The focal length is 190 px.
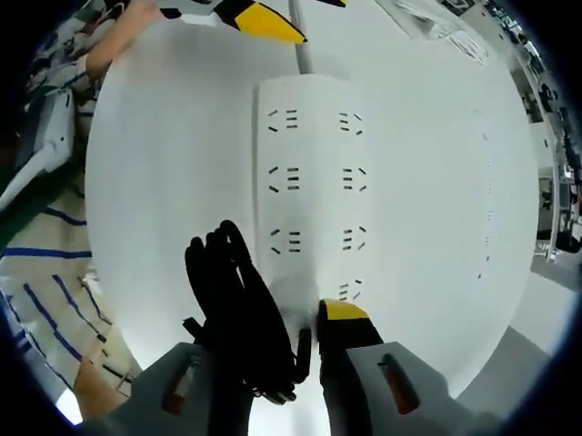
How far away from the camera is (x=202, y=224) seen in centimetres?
16.1

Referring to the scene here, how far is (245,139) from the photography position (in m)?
0.153

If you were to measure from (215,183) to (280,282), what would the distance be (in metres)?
0.099

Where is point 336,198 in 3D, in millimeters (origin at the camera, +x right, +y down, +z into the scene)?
(33, -13, 133)

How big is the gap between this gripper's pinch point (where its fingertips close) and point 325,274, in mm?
22

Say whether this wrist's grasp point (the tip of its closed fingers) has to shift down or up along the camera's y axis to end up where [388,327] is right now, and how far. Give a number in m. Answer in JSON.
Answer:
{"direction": "down", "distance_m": 0.082}

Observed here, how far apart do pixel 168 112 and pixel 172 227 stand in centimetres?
11.9

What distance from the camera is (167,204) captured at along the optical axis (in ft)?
0.515

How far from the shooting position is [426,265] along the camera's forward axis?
0.576ft

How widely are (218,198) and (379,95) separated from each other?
0.188 metres

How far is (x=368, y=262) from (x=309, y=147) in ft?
0.339

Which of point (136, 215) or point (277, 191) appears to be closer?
point (277, 191)

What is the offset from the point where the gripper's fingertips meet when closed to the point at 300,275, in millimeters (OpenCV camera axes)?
(-3, -11, 10)

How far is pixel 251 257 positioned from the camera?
0.545 feet

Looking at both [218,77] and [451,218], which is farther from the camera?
[451,218]

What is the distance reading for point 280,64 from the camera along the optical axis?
0.144m

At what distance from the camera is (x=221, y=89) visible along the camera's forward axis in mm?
146

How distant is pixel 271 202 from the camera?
137mm

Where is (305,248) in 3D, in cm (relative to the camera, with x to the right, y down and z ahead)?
(1.1, 2.3, 13.6)

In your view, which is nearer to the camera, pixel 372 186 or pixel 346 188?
pixel 346 188

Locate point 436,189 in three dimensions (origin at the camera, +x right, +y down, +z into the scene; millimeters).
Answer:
(164, -30, 165)

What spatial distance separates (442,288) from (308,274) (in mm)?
203

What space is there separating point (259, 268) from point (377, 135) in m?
0.166

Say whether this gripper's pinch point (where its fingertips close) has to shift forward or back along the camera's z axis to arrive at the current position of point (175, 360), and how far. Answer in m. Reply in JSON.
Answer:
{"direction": "back", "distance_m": 0.082}

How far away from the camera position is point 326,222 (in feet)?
0.440
